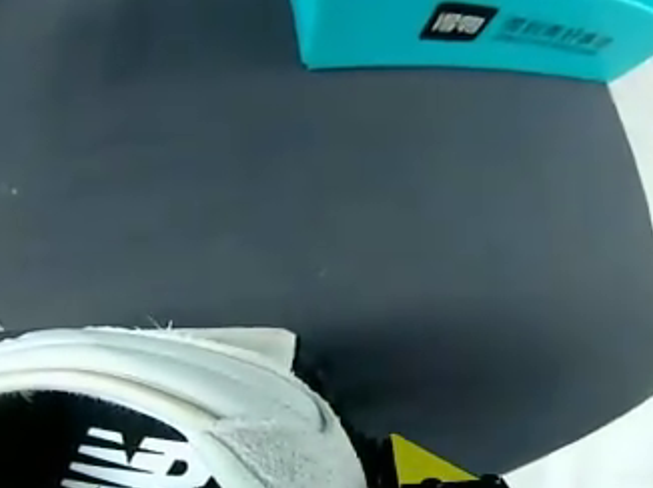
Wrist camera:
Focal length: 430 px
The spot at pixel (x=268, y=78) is 0.0 cm above the table.
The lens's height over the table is 34.1 cm.
